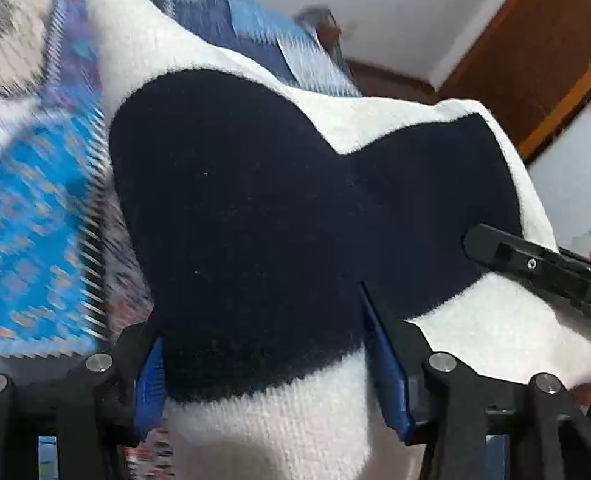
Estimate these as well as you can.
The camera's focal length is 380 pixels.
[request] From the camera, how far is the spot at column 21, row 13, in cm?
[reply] 35.8
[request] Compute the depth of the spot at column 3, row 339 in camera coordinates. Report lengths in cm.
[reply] 20.0
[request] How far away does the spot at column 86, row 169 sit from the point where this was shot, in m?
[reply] 0.291
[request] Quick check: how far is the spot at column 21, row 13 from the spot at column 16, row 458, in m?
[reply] 0.589
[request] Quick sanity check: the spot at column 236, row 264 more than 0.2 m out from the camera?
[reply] no
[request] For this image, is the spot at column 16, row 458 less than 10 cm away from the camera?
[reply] yes
